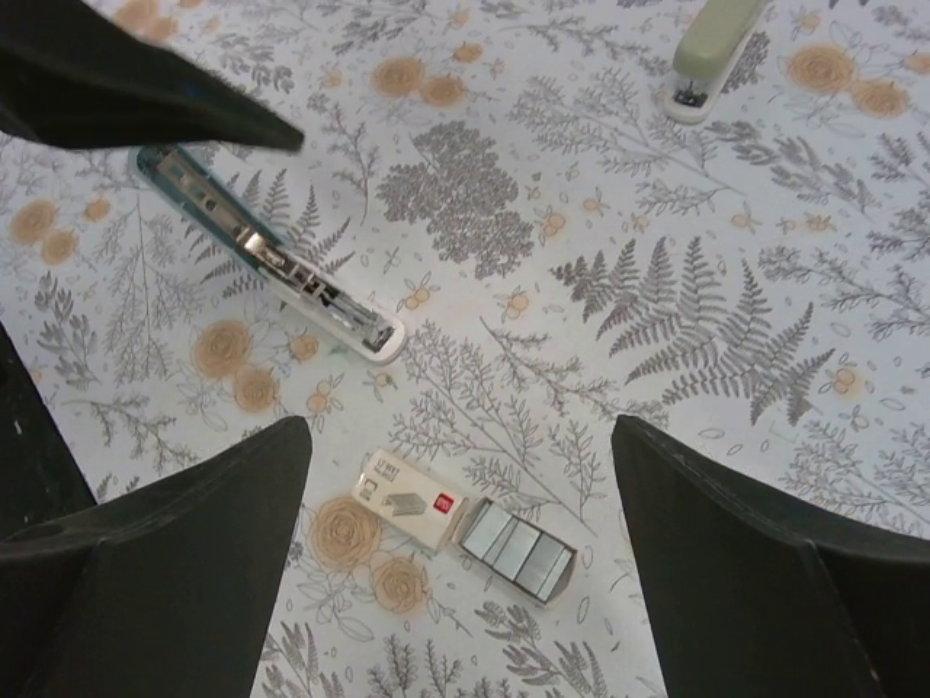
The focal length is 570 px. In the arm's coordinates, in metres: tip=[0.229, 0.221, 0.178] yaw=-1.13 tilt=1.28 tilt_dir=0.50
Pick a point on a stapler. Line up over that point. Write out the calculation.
Stapler: at (718, 35)
Spot straight below the gripper: (515, 511)
Offset right in the picture: about 0.130 m
Offset up in the picture: about 0.262 m
Picture right, in the arm's axes = (cos(yaw), sin(yaw)) = (cos(-1.13), sin(-1.13)) = (0.427, -0.904)
Picture up, in the arm's axes = (-sin(yaw), cos(yaw)) = (0.904, 0.427)
Move = offset right * picture right + offset up * picture up = 0.130 * (0.427, -0.904) + 0.262 * (0.904, 0.427) = (0.292, -0.006) m
New position = tip + move = (0.229, 0.221) + (0.292, -0.006) = (0.521, 0.215) m
Length of the move = sqrt(0.292^2 + (-0.006)^2) = 0.292 m
Lined up before moving (within 0.02 m)? 0.292 >= 0.02, so no
